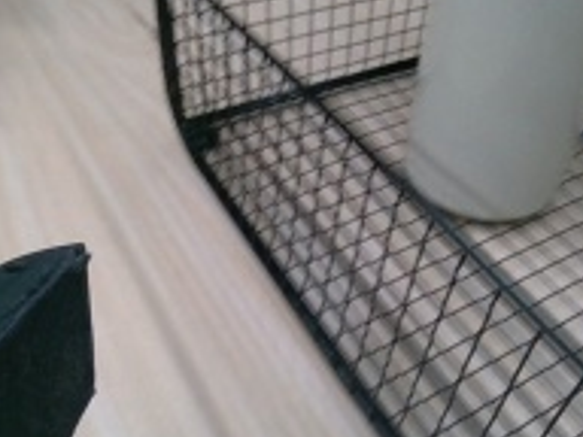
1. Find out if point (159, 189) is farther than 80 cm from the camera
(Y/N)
N
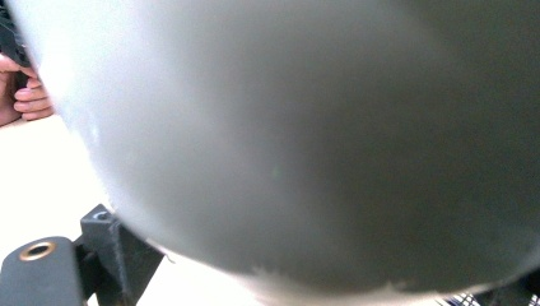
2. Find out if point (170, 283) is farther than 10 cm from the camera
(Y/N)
Y
